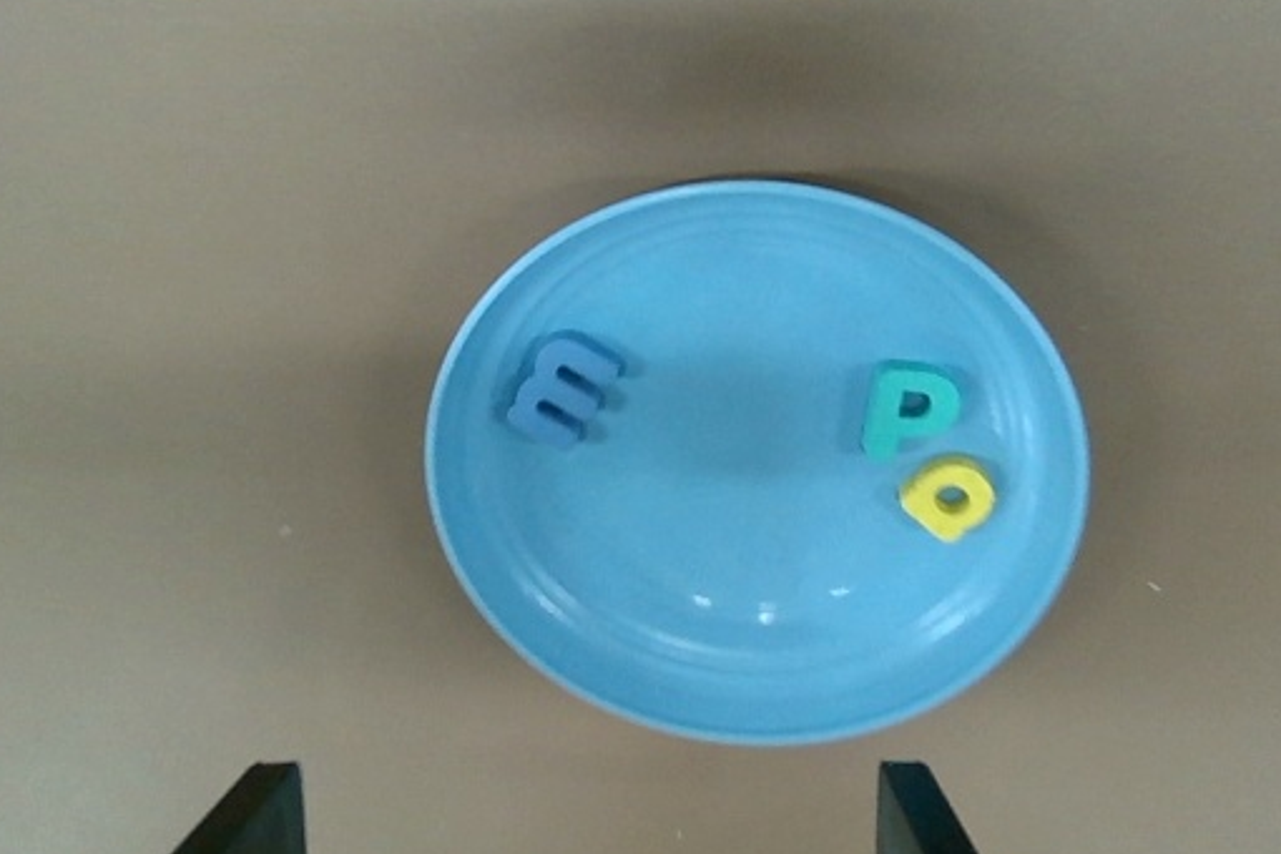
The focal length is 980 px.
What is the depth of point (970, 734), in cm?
35.9
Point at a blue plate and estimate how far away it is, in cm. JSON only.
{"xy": [707, 566], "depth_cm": 32.9}
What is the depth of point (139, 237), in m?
0.30
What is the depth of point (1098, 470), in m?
0.30
